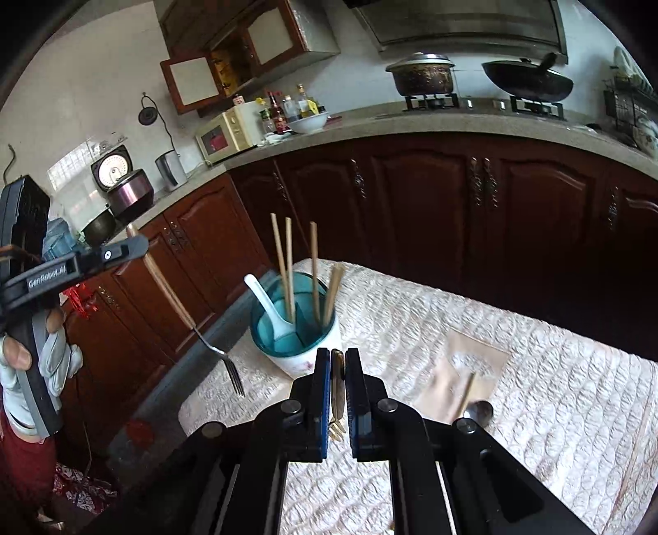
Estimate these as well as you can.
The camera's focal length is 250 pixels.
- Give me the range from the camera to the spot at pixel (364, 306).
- about 440 millimeters
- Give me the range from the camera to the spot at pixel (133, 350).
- about 974 millimeters
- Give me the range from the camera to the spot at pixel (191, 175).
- about 1348 millimeters
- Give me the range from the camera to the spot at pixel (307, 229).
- about 1163 millimeters
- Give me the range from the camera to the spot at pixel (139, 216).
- about 882 millimeters
